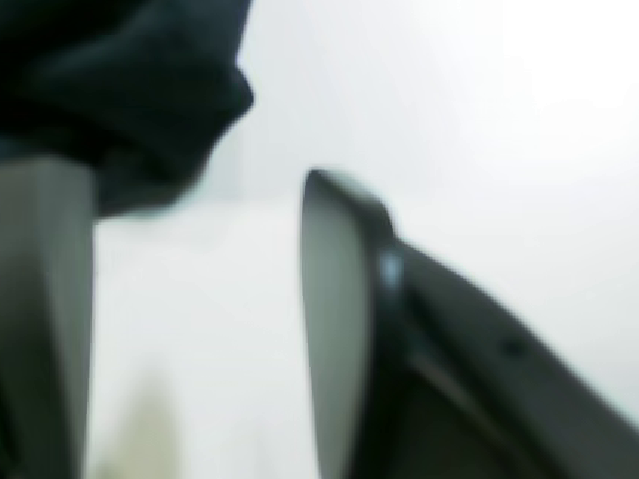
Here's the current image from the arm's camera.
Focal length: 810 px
the surface at (185,402) camera depth (cm): 16.0
depth reading for the surface at (241,221) (cm): 16.7
the surface at (514,135) observed depth (cm): 17.3
depth to the surface at (179,438) (cm): 15.9
